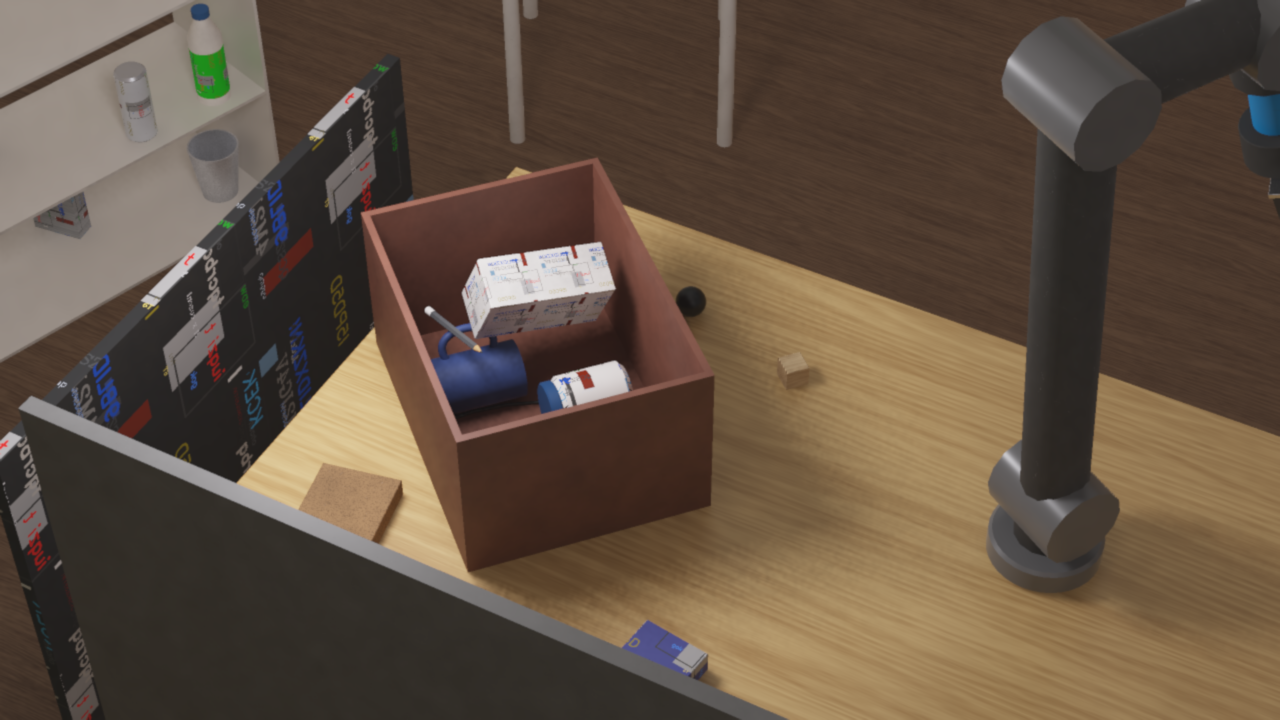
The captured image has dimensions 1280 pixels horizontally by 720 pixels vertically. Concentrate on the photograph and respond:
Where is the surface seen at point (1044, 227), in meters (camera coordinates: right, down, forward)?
(0.396, -0.130, 2.250)

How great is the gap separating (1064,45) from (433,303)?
102.7cm

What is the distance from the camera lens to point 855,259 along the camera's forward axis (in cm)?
399.1

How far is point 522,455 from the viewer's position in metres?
2.54

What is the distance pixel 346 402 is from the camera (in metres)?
2.84

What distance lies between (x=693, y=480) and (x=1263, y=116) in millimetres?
764

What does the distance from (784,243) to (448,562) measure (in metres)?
1.51

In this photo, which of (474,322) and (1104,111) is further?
(474,322)

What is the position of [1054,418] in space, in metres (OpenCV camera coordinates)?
(0.441, 0.062, 2.443)

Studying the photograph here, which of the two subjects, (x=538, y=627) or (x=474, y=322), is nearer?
(x=538, y=627)

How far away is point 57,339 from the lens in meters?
3.85

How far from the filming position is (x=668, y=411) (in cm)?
257.6

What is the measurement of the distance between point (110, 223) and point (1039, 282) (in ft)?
7.22

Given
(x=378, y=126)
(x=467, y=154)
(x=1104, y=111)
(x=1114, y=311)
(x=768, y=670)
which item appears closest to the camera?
(x=1104, y=111)

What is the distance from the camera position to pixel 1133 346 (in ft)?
12.59

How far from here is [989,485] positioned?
2.62m

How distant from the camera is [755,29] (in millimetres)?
4457
